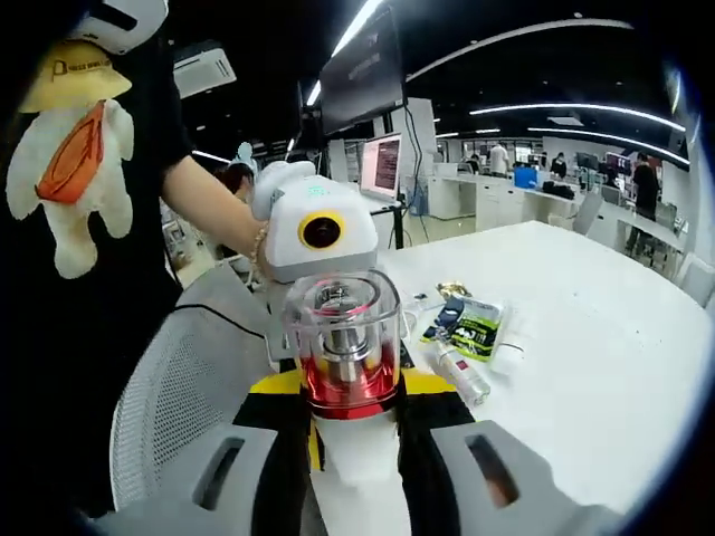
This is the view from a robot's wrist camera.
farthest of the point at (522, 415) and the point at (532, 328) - the point at (532, 328)
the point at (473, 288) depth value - 48 centimetres
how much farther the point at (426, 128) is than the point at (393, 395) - 415 centimetres
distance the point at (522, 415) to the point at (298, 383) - 28 centimetres
